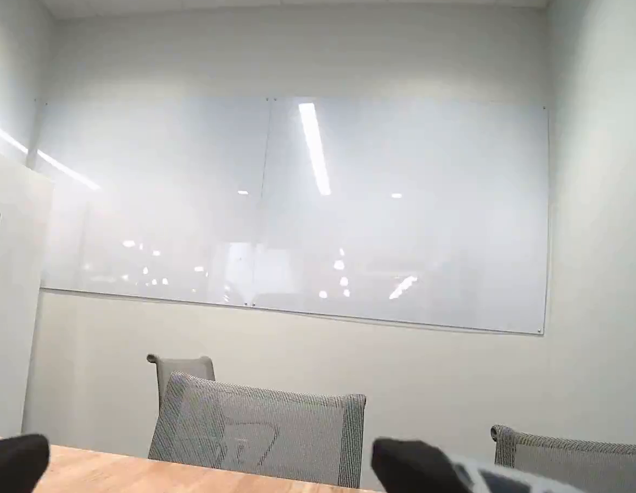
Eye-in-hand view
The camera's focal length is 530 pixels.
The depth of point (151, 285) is 2.96m.
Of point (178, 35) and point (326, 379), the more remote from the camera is point (178, 35).
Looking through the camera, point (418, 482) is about 0.09m away.
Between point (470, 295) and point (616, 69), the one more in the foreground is point (616, 69).
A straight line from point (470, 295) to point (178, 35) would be 2.36m long.
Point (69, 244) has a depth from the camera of 3.06m.
